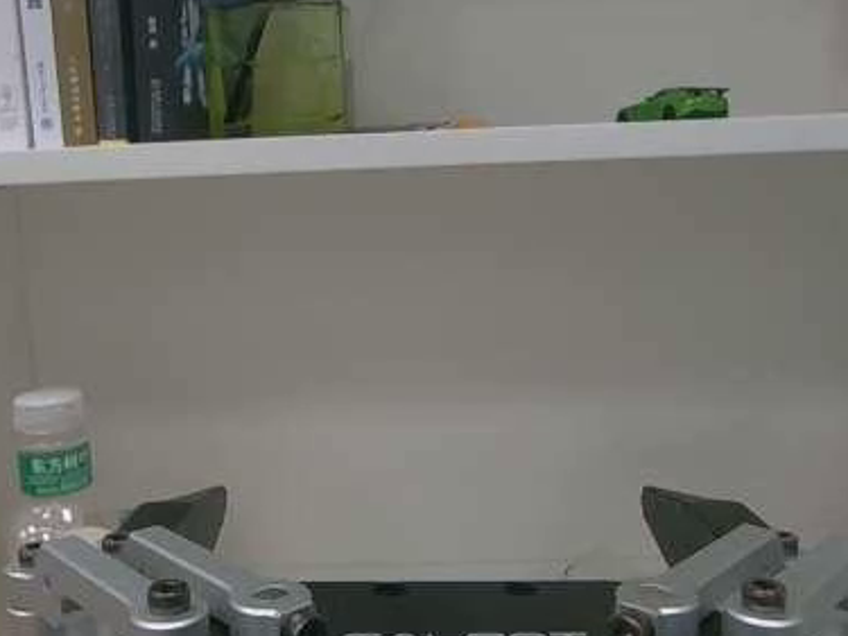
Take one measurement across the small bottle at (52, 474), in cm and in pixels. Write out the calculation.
Real size: about 4.2 cm
Opposite edges: (17, 473), (92, 476)
Size in the image = sqrt((92 - 17)^2 + (476 - 473)^2) = 75 px
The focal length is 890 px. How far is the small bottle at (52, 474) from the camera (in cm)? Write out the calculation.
Distance = focal length * real size / size in the image = 890 * 4.2 / 75 = 49.8 cm
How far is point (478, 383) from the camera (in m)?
0.723
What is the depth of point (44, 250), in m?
0.717
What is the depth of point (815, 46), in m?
0.676
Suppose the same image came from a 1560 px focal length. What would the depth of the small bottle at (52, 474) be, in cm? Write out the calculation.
Distance = focal length * real size / size in the image = 1560 * 4.2 / 75 = 87.4 cm
